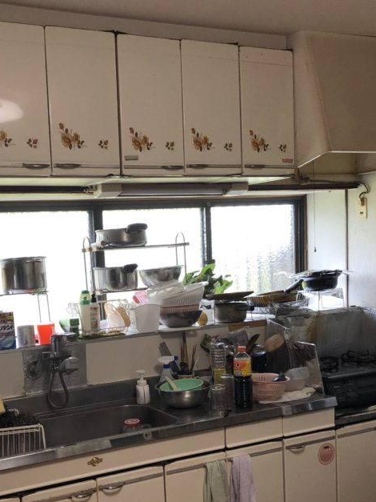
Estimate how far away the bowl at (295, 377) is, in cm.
321.1
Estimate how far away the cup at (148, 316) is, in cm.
328.0
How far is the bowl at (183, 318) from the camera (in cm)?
321.7
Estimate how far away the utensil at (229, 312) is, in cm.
353.5
